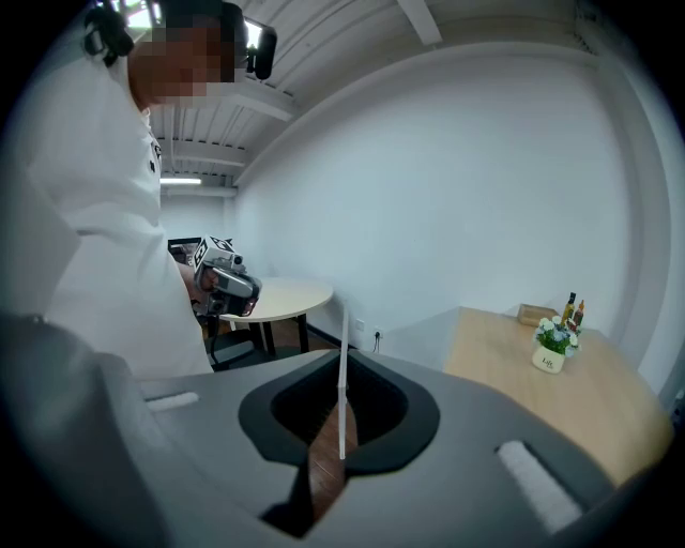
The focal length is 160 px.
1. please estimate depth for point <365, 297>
137.0 cm.
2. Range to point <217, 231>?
386.9 cm.
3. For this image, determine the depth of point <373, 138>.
107.7 cm.
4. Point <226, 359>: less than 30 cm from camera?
No.
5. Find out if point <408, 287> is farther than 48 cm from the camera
Yes.
